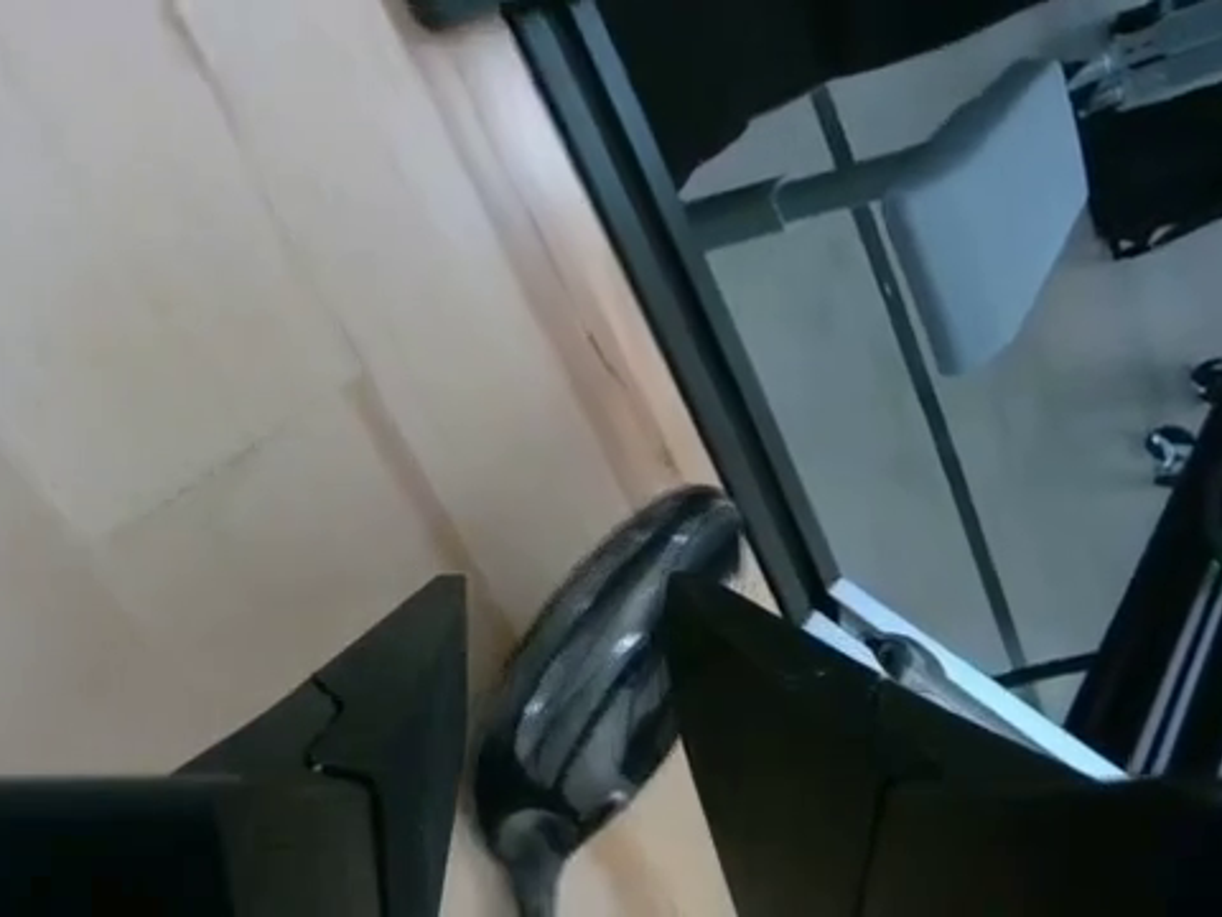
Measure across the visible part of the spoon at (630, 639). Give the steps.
True size ≈ 6.6 cm
Edge pixels: (494, 852), (724, 494)
Apparent size = √((724 - 494)² + (852 - 494)²) = 426 px
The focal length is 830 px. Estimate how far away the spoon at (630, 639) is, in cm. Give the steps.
Depth = focal length × true size / apparent size = 830 × 6.6 / 426 = 12.9 cm
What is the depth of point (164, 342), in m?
0.106
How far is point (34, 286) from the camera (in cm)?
9.8
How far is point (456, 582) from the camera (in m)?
0.101
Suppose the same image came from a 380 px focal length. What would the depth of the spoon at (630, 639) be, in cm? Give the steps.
Depth = focal length × true size / apparent size = 380 × 6.6 / 426 = 5.9 cm
